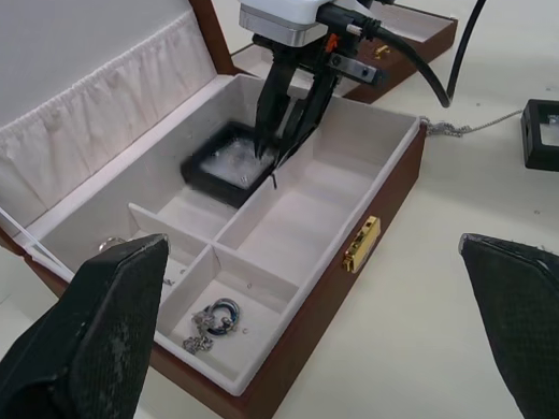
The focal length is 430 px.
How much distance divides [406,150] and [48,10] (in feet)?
0.795

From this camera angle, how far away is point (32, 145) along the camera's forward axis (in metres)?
0.261

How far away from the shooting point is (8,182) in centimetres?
25.4

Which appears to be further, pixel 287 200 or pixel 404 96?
pixel 404 96

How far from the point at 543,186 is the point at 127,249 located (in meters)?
0.325

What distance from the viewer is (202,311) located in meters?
0.268

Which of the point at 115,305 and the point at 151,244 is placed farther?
the point at 151,244

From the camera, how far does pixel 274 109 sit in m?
0.296

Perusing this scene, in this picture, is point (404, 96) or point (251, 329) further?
point (404, 96)

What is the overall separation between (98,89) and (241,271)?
15.8cm

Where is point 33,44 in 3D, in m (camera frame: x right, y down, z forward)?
(-0.149, -0.100, 0.251)

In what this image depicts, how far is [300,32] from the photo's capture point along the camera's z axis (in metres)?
0.220

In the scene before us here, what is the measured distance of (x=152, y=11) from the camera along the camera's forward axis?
1.017ft

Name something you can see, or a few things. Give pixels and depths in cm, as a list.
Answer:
- tray (409, 27): 48.0 cm

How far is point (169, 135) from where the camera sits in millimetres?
318

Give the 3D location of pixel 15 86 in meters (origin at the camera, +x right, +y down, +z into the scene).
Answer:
(-0.157, -0.073, 0.248)

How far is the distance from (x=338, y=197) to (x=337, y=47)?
115 mm

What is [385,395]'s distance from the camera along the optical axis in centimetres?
22.9
